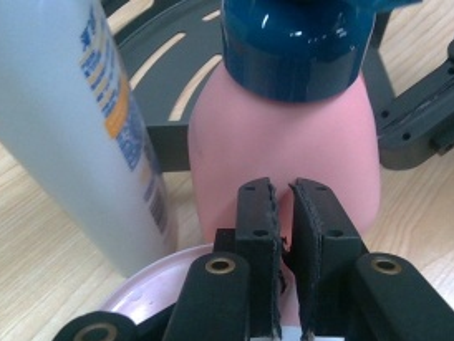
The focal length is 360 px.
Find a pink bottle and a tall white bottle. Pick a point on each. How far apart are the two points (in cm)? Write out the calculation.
Pink bottle: pixel (284, 124), depth ≈ 10.4 cm
Tall white bottle: pixel (22, 55), depth ≈ 7.3 cm
Offset in the image plane ≈ 5.7 cm
Depth offset = 10.4 - 7.3 = 3.1 cm
Total distance = √(offset in the image plane² + depth offset²) = √(5.7² + 3.1²) = 6.5 cm
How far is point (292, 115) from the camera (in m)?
0.102
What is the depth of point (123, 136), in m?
0.110
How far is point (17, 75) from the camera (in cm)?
7.5
